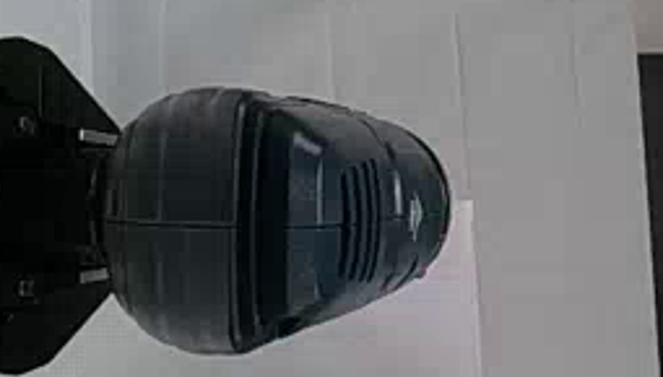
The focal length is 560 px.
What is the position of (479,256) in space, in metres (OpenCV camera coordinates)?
(0.265, 0.121, 0.991)

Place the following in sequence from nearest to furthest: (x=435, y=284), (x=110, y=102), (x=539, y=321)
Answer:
(x=435, y=284) → (x=110, y=102) → (x=539, y=321)

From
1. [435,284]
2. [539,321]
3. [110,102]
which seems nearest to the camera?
[435,284]

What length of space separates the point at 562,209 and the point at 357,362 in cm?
77.2

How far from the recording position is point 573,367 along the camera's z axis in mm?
1006

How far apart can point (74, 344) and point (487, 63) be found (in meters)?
0.866

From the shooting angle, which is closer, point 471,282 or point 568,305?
point 471,282

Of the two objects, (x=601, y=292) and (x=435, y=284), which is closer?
(x=435, y=284)

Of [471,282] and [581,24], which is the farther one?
[581,24]

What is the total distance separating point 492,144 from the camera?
1.010 meters

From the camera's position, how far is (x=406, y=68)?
0.997m

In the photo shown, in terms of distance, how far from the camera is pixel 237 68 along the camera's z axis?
953 millimetres

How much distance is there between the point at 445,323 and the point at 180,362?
17.8 cm

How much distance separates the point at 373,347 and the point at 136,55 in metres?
0.727

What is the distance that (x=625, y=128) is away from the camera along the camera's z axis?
41.48 inches

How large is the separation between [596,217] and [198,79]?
0.758 meters

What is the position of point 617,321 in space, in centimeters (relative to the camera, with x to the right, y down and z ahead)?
(53.6, 24.9, 102.7)

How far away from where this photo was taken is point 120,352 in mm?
353

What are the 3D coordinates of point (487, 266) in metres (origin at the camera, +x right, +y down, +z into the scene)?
(0.279, 0.140, 0.992)

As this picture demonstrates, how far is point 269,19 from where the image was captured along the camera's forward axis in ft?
3.175

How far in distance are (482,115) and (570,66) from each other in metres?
0.204

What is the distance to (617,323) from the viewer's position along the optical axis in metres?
1.026

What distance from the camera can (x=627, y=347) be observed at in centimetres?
102.7
